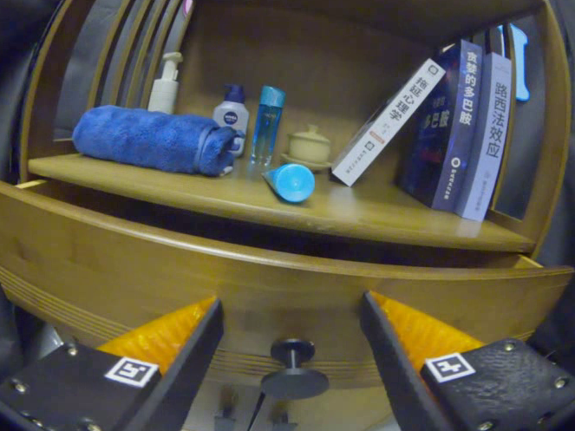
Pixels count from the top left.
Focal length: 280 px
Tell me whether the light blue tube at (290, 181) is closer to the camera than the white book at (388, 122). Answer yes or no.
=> Yes.
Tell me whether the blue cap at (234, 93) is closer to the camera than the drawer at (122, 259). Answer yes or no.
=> No.
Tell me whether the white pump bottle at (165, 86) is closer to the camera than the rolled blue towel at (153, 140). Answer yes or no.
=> No.
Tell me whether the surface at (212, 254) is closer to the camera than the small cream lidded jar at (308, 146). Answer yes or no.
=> Yes.
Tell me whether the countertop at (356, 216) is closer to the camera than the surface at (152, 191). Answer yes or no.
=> No.
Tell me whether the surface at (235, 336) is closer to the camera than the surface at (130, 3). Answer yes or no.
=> Yes.
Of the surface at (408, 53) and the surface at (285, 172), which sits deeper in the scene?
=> The surface at (408, 53).
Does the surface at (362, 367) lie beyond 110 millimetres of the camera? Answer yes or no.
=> Yes.
